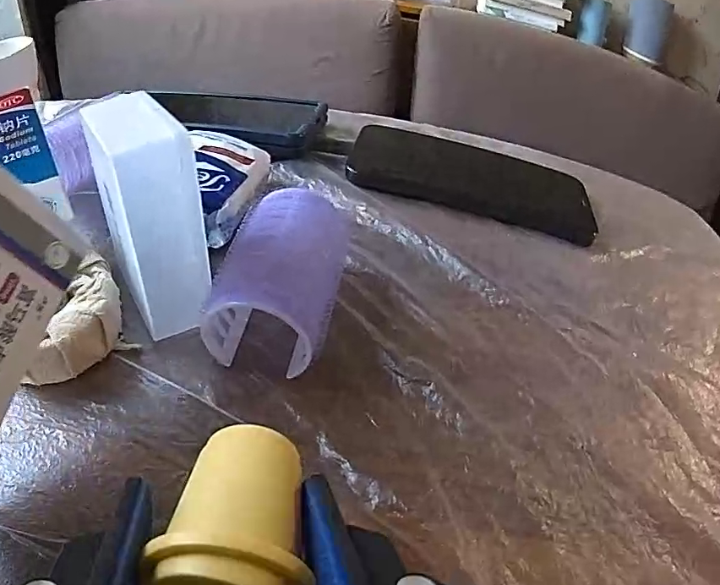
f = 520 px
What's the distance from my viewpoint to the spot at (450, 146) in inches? 12.2 inches
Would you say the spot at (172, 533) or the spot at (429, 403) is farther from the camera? the spot at (429, 403)
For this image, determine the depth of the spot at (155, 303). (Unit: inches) 6.6 inches
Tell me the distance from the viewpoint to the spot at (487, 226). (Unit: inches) 10.3 inches
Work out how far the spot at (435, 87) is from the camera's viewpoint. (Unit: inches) 46.9 inches
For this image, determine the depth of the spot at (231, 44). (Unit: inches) 45.6 inches
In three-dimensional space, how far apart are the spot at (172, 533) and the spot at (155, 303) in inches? 3.8 inches
